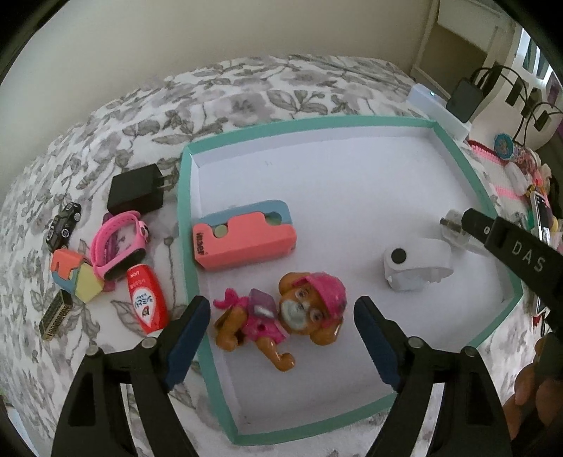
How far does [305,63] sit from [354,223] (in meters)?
0.325

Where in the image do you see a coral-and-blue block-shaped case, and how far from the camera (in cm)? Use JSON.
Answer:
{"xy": [243, 238], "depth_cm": 14.0}

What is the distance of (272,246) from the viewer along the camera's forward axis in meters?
0.139

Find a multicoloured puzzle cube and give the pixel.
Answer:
(75, 277)

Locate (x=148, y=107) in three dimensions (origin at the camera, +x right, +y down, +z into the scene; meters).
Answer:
(-0.213, -0.217, 0.250)

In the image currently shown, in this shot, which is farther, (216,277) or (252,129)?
(252,129)

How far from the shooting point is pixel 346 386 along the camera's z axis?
12.1 centimetres

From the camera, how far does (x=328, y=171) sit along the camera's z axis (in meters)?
0.185

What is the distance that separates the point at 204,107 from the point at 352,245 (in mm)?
240

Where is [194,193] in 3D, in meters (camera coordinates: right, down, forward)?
(-0.073, -0.041, 0.169)

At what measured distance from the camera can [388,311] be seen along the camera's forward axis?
0.140 meters

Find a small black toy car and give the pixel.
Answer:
[63, 224]

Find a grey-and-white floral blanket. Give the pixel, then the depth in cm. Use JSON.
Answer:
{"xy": [246, 91], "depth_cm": 24.4}

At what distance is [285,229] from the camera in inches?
5.58

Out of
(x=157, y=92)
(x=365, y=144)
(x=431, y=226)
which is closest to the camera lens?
(x=431, y=226)

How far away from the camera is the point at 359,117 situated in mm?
180

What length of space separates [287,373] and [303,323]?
48 millimetres

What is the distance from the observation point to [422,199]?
176mm

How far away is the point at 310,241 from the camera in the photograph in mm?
161

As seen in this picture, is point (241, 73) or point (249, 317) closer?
point (249, 317)

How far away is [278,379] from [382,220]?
14.7 centimetres
